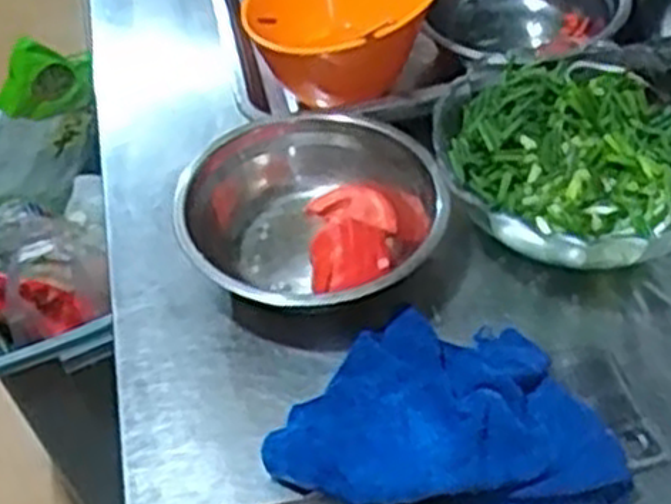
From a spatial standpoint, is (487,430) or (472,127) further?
(472,127)

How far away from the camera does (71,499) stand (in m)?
1.48

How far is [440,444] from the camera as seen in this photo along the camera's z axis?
0.54 m

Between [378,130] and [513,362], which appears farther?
[378,130]

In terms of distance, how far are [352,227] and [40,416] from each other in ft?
3.10

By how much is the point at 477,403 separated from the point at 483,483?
4.7cm

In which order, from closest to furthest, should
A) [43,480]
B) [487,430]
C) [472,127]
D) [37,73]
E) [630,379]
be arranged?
1. [487,430]
2. [630,379]
3. [472,127]
4. [37,73]
5. [43,480]

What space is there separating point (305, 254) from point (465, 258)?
0.352ft

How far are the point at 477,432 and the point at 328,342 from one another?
14.1 cm

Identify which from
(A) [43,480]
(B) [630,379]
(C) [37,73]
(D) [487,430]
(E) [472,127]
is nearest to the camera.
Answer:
(D) [487,430]

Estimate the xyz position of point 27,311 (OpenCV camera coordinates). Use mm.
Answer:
(-335, 64, 1122)

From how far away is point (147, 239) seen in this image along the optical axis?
72.3cm

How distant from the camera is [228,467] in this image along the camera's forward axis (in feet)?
1.94

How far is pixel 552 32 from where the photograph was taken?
2.835ft

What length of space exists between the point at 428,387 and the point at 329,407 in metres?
0.06

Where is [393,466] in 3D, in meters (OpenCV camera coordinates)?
(0.030, 0.110, 0.536)

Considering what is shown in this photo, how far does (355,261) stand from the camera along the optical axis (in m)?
0.67

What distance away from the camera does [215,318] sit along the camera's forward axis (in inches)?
26.35

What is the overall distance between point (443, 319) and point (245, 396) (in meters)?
0.14

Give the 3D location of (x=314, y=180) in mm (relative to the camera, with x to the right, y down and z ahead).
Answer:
(-15, -50, 722)

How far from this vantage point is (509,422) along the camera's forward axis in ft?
1.81

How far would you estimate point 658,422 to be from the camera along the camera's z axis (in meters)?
0.61

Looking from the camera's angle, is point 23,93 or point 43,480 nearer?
point 23,93
